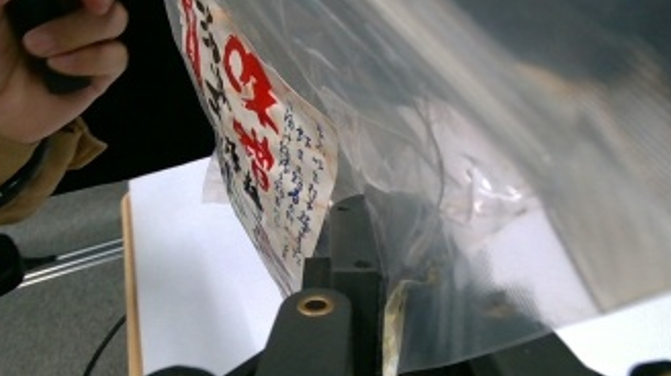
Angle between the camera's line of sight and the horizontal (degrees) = 41°
